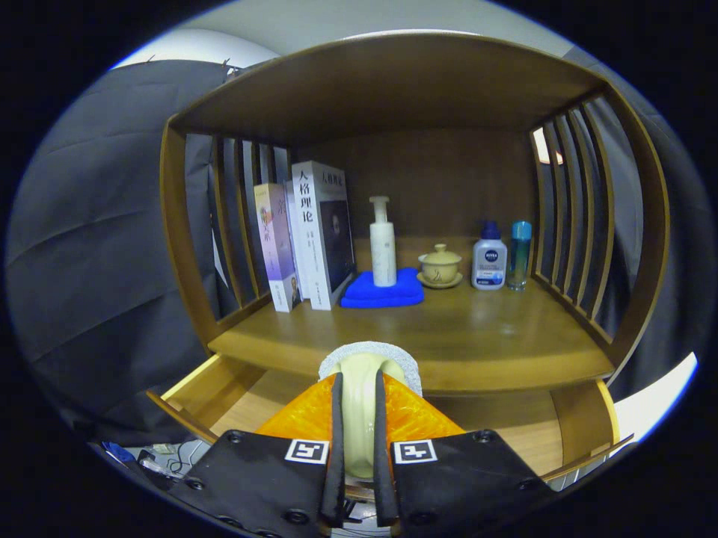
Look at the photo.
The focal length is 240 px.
the teal bottle seen at (520, 254) depth from viewpoint	36.4 cm
closest between the countertop seen at (478, 336) and the folded blue cloth seen at (382, 291)	The countertop
the cream-handled brush seen at (359, 388) depth from viewpoint	11.3 cm
Euclidean the lidded tea bowl seen at (440, 266)–the countertop seen at (478, 336)	17.3 cm
estimated depth of the drawer seen at (216, 388)	26.7 cm
the lidded tea bowl seen at (440, 266) depth from viewpoint	40.7 cm
the spot at pixel (484, 128) z distance from camera	37.8 cm
distance from camera to the white pump bottle seen at (382, 243)	41.6 cm
